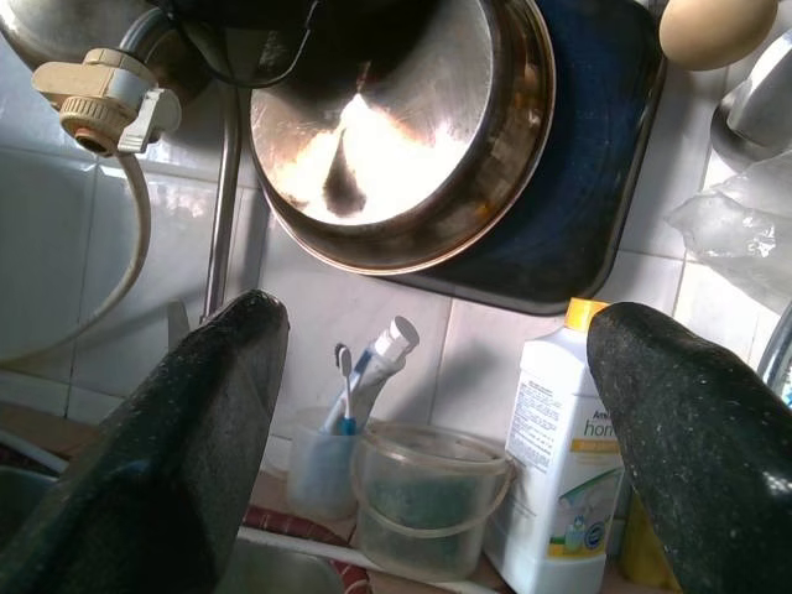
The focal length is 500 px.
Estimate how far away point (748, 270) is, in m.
0.40
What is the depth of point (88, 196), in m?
0.51
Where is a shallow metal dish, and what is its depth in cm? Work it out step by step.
Location: (397, 151)
Endpoints: (268, 195), (554, 75)
Apparent size = √((554 − 268)² + (195 − 75)²) = 310 px
Real size ≈ 24.6 cm
Distance = focal length × real size ÷ apparent size = 500 × 24.6 ÷ 310 = 39.7 cm
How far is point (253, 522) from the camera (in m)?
0.41
